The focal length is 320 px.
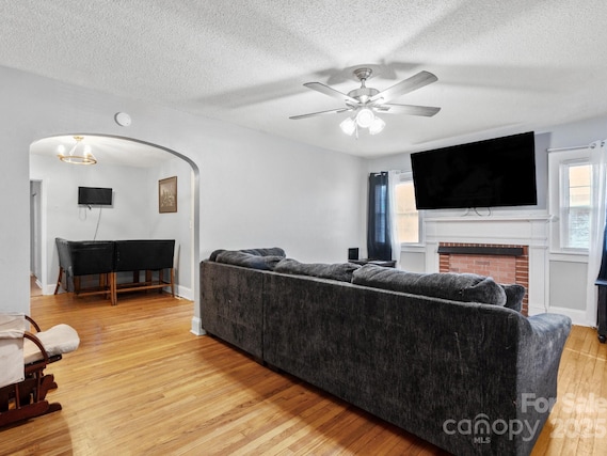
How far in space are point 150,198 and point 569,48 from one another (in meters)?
6.23

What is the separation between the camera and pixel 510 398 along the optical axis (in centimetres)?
140

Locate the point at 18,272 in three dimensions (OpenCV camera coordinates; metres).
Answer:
(-2.18, 0.34, 2.35)

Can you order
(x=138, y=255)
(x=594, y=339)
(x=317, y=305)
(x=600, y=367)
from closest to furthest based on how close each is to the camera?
(x=317, y=305), (x=600, y=367), (x=594, y=339), (x=138, y=255)

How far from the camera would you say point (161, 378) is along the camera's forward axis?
241cm

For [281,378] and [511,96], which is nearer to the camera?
[281,378]

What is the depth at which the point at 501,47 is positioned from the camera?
2.17 m

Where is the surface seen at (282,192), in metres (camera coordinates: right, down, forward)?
(-0.30, -0.48, 4.36)

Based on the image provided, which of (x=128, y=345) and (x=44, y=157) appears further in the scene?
(x=44, y=157)

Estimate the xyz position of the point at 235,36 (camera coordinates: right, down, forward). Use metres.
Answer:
(-0.43, -1.21, 2.00)

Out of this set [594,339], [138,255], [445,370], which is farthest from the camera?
[138,255]

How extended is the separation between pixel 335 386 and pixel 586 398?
169 centimetres

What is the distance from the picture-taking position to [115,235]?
19.3 feet

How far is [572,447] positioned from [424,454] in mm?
789

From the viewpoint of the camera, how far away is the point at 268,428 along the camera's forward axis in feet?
6.02

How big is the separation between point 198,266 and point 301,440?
84.8 inches

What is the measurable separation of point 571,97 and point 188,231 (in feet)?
16.4

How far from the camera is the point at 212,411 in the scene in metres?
1.99

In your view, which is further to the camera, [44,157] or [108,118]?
[44,157]

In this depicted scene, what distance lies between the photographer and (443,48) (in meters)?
2.18

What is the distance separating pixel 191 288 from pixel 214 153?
2388 millimetres

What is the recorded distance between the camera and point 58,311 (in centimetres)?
415

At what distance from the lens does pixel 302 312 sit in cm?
226
